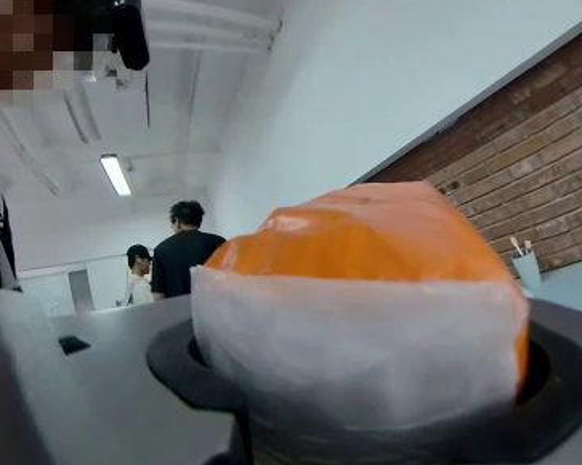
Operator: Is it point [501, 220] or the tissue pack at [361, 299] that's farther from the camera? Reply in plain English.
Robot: That's point [501, 220].
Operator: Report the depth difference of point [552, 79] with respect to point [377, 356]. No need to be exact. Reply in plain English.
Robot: 295 millimetres, approximately.
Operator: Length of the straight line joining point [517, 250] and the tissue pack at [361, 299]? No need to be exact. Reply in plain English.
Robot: My estimate is 977 millimetres.
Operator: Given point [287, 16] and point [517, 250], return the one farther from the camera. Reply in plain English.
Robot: Point [287, 16], it's more distant.
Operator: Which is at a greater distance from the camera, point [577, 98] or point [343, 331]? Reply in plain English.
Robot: Point [577, 98] is more distant.
